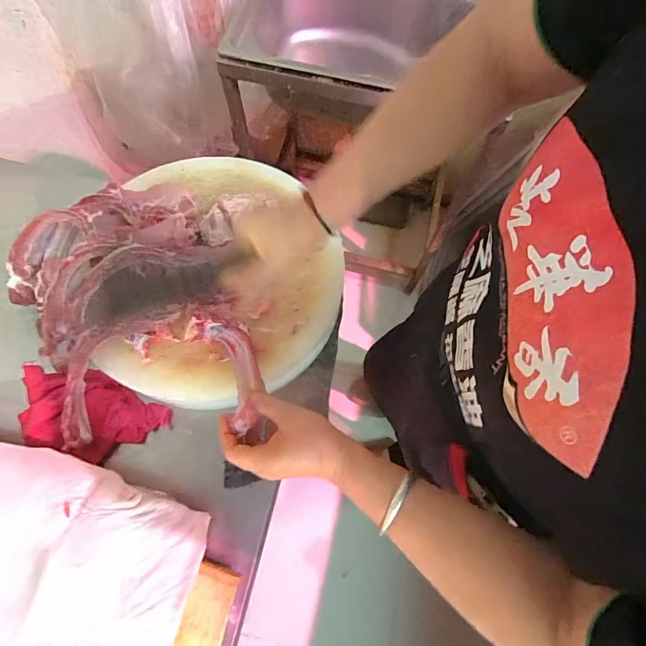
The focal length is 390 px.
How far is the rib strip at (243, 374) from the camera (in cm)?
47.6
